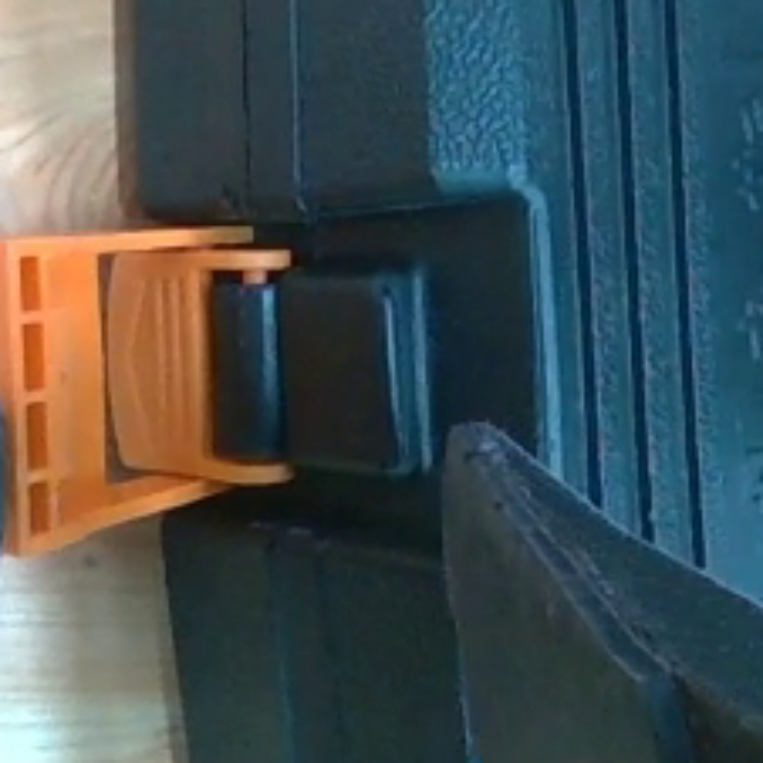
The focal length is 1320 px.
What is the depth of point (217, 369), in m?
0.17
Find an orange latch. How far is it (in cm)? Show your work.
Location: (96, 319)
Edges: (134, 234), (150, 514)
Apparent span = √((150 − 134)² + (514 − 234)²) = 280 px
Real span ≈ 3.6 cm
Depth = focal length × real span / apparent span = 1320 × 3.6 / 280 = 17.0 cm
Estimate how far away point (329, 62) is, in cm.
15.8
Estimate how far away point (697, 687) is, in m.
0.07
